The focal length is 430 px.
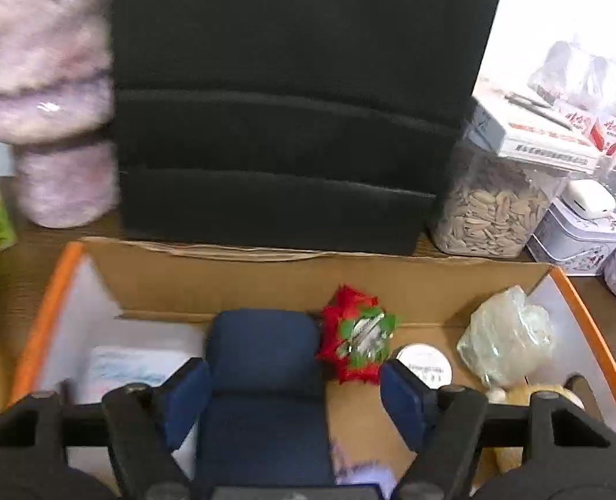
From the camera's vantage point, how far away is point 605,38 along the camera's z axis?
0.342 m

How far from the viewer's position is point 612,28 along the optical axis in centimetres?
33.4

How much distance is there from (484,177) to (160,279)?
25.5 cm

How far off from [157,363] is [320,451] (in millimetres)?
94

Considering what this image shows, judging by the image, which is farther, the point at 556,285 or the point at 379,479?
the point at 556,285

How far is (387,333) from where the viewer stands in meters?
0.265

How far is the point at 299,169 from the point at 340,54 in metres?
0.093

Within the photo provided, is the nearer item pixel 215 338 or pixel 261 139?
pixel 215 338

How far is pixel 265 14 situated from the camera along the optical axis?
0.788 feet

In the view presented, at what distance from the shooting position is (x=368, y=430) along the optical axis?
0.242 metres

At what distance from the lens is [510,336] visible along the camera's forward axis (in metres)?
0.251

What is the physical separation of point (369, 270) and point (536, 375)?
5.78 inches

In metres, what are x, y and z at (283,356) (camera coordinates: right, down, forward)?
(-0.014, 0.060, 0.240)

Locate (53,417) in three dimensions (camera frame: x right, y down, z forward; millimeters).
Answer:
(-54, 35, 76)

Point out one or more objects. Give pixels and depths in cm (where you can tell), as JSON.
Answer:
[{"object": "dark blue pouch", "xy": [264, 387], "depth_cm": 22.2}, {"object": "round white tin", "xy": [425, 364]}, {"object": "crumpled clear bag", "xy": [508, 343]}]

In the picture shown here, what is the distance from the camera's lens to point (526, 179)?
321 millimetres

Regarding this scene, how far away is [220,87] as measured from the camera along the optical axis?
271mm

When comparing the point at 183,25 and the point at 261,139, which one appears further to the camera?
the point at 261,139
